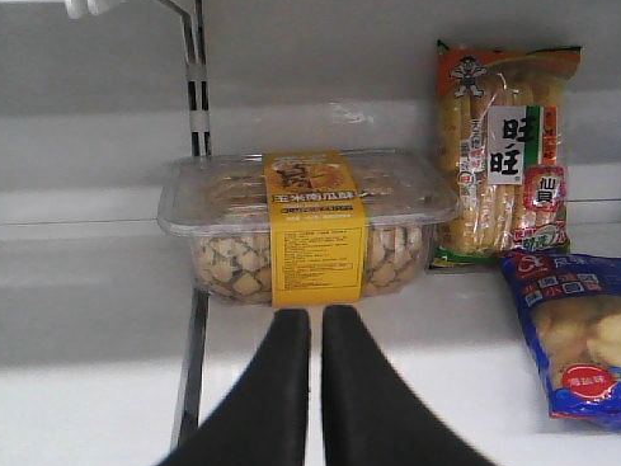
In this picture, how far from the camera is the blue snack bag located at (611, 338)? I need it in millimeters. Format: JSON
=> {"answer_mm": 421}
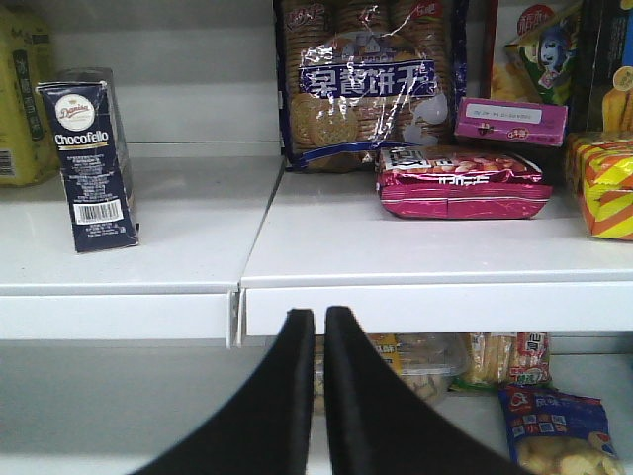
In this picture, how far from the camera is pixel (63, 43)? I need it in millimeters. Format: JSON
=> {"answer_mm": 588}
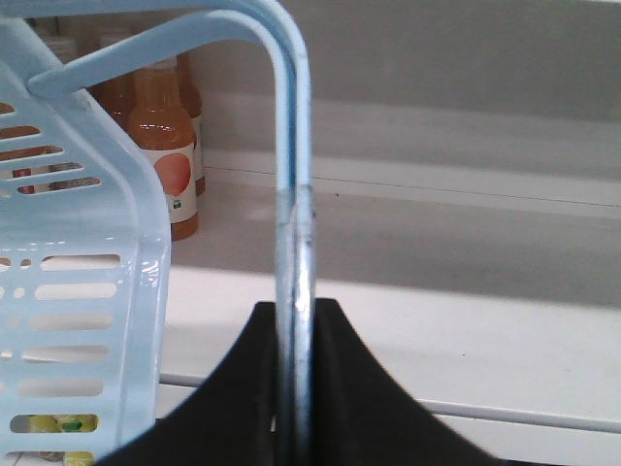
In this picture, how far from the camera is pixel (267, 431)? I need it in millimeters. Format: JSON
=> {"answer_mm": 66}
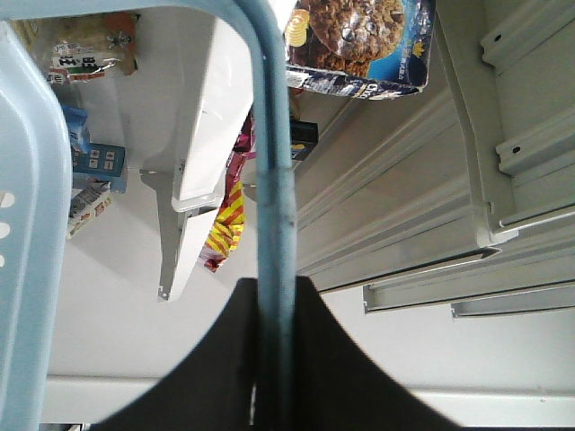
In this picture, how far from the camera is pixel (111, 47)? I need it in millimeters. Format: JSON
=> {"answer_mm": 655}
